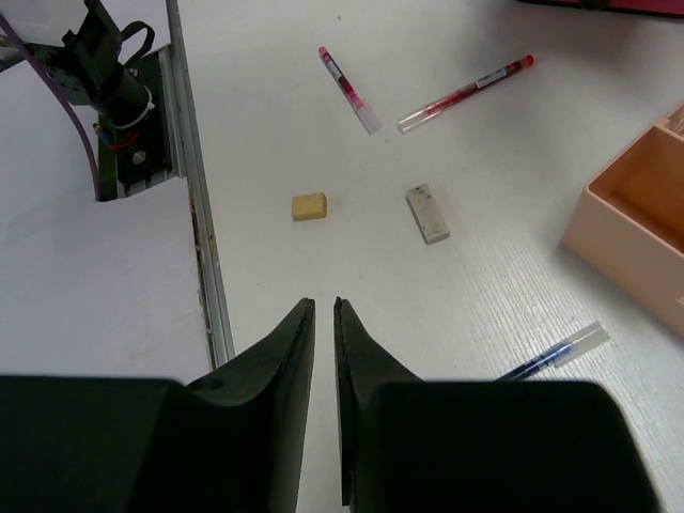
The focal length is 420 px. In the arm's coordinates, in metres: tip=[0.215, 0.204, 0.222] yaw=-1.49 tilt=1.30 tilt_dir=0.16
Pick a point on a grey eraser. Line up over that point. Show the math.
Grey eraser: pixel (429, 216)
Going straight down, the gripper lands at: (404, 383)
Error right in the image ~ 0.030 m
Error up in the image ~ 0.140 m
Image right, in the arm's axes = (cos(yaw), sin(yaw)) = (cos(-1.49), sin(-1.49)) = (0.081, -0.997)
Image up, in the arm's axes = (-sin(yaw), cos(yaw)) = (0.997, 0.081)
Move = error right * image right + error up * image up = 0.030 * (0.081, -0.997) + 0.140 * (0.997, 0.081) = (0.142, -0.019) m
New position = tip + move = (0.215, 0.204) + (0.142, -0.019) = (0.357, 0.185) m
Length of the move = sqrt(0.142**2 + (-0.019)**2) = 0.143 m
Lined up to begin with (within 0.02 m)? 0.143 >= 0.02, so no
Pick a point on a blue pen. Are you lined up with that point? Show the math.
Blue pen: pixel (588, 339)
Going straight down, the gripper lands at: (404, 383)
Error right in the image ~ 0.139 m
Error up in the image ~ 0.026 m
Image right, in the arm's axes = (cos(yaw), sin(yaw)) = (cos(-1.49), sin(-1.49)) = (0.081, -0.997)
Image up, in the arm's axes = (-sin(yaw), cos(yaw)) = (0.997, 0.081)
Move = error right * image right + error up * image up = 0.139 * (0.081, -0.997) + 0.026 * (0.997, 0.081) = (0.037, -0.136) m
New position = tip + move = (0.215, 0.204) + (0.037, -0.136) = (0.252, 0.068) m
Length of the move = sqrt(0.037**2 + (-0.136)**2) = 0.141 m
Lined up (within 0.02 m)? 0.141 >= 0.02, so no
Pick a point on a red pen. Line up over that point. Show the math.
Red pen: pixel (431, 111)
Going straight down, the gripper lands at: (404, 383)
Error right in the image ~ 0.042 m
Error up in the image ~ 0.259 m
Image right, in the arm's axes = (cos(yaw), sin(yaw)) = (cos(-1.49), sin(-1.49)) = (0.081, -0.997)
Image up, in the arm's axes = (-sin(yaw), cos(yaw)) = (0.997, 0.081)
Move = error right * image right + error up * image up = 0.042 * (0.081, -0.997) + 0.259 * (0.997, 0.081) = (0.262, -0.021) m
New position = tip + move = (0.215, 0.204) + (0.262, -0.021) = (0.477, 0.183) m
Length of the move = sqrt(0.262**2 + (-0.021)**2) = 0.263 m
Lined up to begin with (within 0.02 m)? 0.263 >= 0.02, so no
